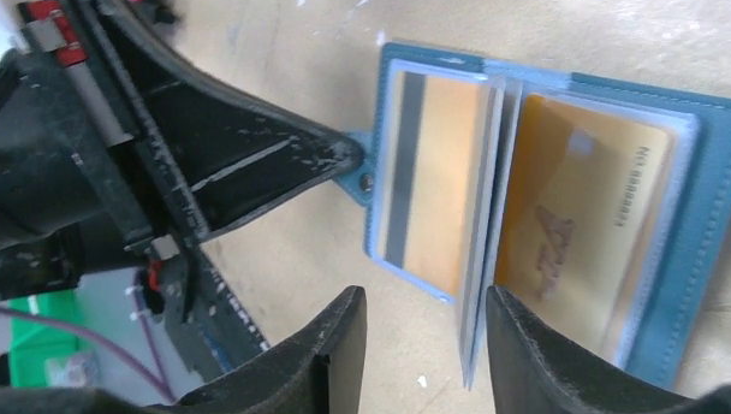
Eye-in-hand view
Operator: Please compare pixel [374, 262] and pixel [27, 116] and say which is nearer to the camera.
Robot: Pixel [27, 116]
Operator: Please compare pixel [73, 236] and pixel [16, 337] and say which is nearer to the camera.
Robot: Pixel [73, 236]
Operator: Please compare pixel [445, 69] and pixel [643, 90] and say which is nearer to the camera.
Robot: Pixel [643, 90]
